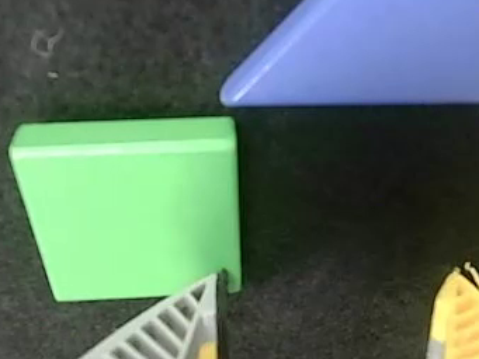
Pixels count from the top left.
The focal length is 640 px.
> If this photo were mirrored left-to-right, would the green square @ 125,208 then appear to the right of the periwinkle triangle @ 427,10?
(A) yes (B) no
A
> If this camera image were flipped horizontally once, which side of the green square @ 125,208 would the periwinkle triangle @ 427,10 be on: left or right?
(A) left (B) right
A
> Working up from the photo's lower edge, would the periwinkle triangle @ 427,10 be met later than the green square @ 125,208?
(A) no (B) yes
B
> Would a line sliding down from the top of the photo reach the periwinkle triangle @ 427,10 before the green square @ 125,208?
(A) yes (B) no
A
